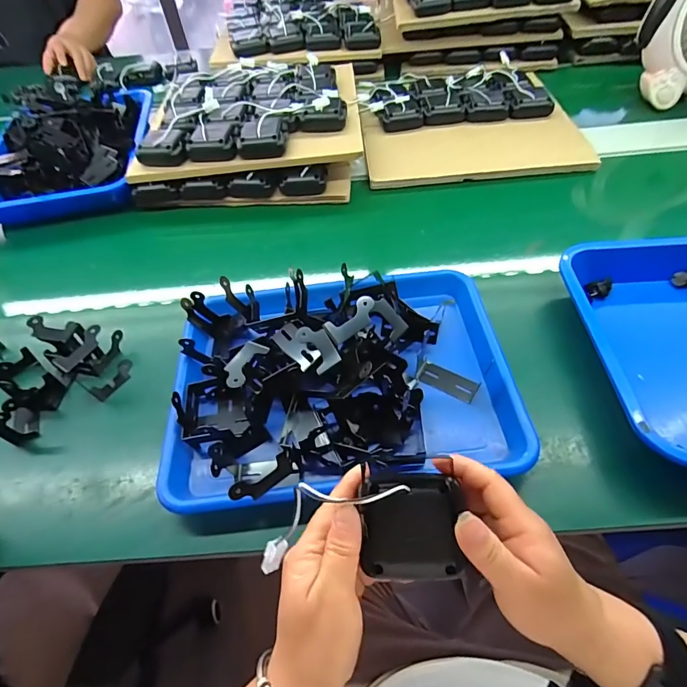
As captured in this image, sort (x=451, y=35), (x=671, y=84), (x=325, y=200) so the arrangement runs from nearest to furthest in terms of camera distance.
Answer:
(x=325, y=200)
(x=671, y=84)
(x=451, y=35)

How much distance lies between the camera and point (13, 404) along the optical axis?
433mm

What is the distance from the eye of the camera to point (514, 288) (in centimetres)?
52.7

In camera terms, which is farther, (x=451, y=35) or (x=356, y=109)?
(x=451, y=35)

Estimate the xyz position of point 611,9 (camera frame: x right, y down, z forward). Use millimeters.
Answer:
(550, -683, 860)

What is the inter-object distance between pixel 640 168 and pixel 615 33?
0.886 feet

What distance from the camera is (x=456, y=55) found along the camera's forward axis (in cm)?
86.5

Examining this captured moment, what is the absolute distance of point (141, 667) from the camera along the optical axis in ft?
1.760

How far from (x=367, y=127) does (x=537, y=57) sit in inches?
17.24

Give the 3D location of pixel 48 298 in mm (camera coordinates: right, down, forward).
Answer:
(-398, -60, 565)

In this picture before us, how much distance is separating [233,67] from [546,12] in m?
0.611

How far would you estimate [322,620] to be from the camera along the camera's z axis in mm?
241

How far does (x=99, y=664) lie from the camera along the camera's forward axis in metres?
0.447

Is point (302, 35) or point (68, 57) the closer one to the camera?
point (302, 35)

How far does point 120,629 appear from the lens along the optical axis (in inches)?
19.01

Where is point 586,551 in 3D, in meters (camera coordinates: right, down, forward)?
(0.307, 0.263, 0.529)

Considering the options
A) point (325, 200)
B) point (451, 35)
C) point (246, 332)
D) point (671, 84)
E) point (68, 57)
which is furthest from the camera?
point (68, 57)

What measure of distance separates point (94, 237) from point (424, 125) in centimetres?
57.5

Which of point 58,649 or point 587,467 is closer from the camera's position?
point 587,467

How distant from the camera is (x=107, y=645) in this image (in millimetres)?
462

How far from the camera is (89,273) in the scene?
60.0cm

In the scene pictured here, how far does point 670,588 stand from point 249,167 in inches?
47.58

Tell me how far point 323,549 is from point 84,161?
0.676m
